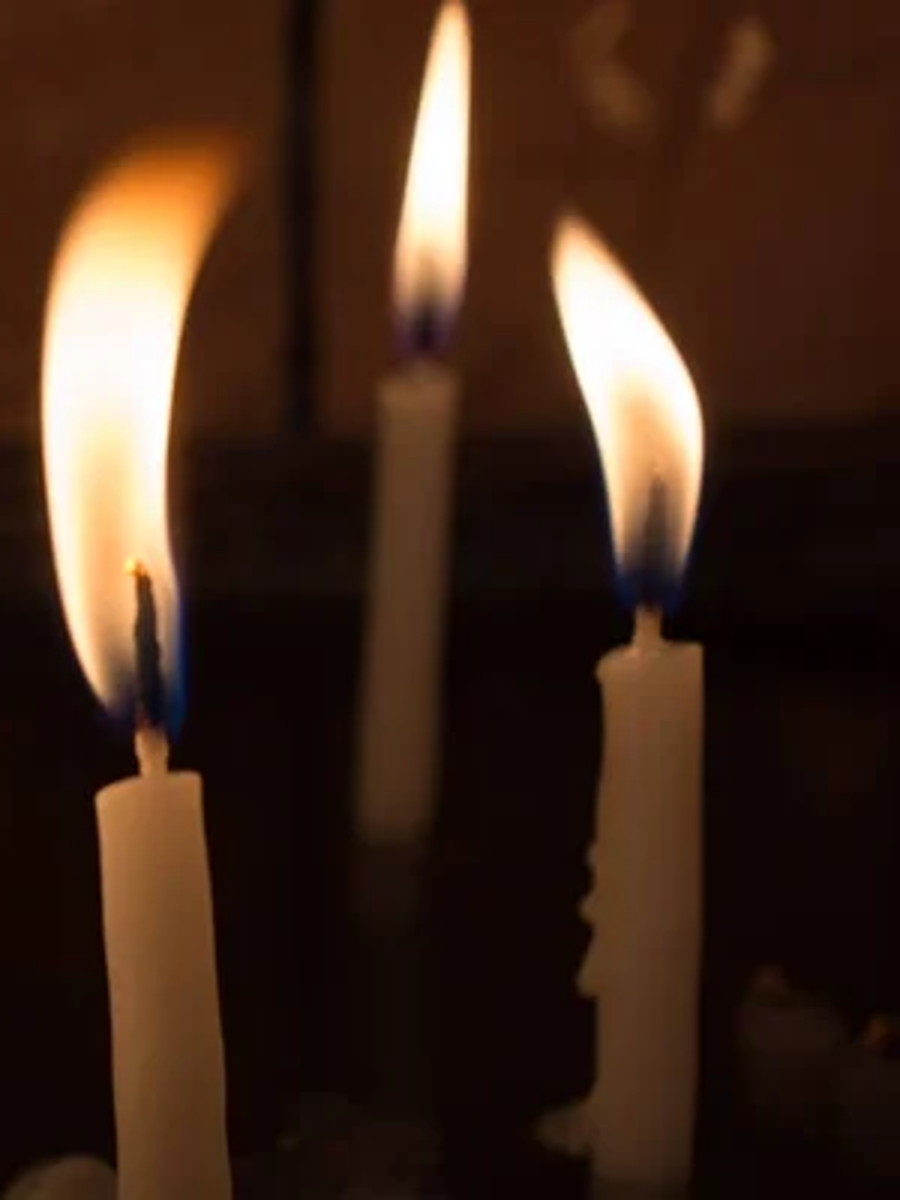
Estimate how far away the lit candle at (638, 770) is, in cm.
60.3
